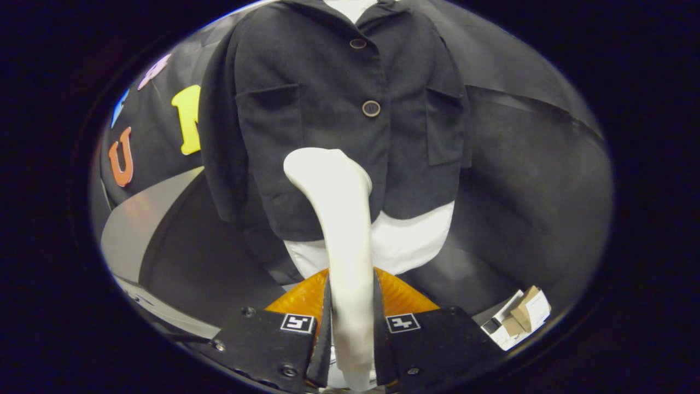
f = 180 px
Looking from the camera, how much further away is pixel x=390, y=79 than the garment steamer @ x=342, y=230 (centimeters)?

5.4 centimeters

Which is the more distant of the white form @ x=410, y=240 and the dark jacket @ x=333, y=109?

The white form

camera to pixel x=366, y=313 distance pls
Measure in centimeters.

8.9 centimeters

